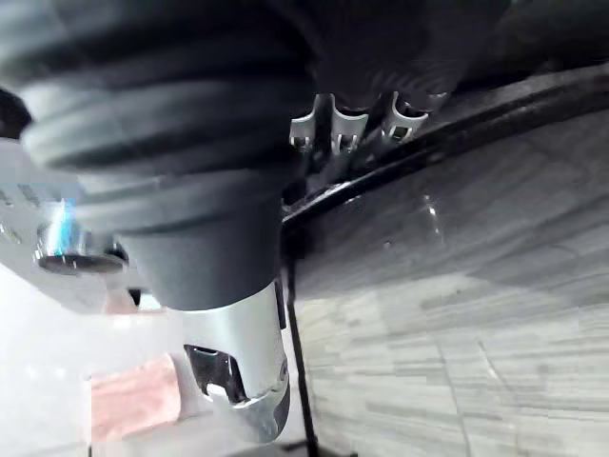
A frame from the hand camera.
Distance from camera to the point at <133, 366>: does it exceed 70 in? no
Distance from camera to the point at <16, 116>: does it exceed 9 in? no
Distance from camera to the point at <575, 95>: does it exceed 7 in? no
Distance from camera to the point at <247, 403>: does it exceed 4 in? yes
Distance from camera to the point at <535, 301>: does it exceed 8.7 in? yes
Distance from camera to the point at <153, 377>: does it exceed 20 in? yes
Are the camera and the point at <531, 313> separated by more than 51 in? no
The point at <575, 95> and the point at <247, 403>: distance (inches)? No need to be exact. 7 in
